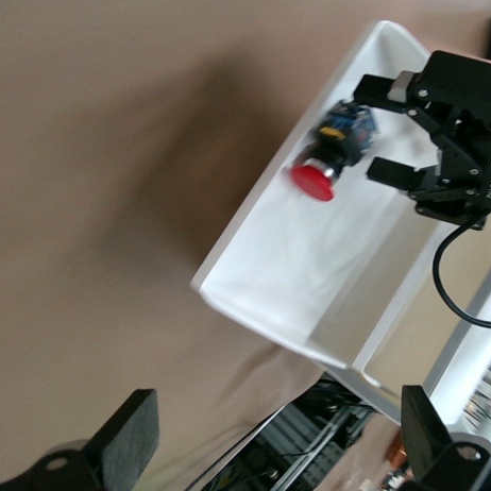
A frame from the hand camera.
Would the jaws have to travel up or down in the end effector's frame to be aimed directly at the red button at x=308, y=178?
up
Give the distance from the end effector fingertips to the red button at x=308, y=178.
7.0 in
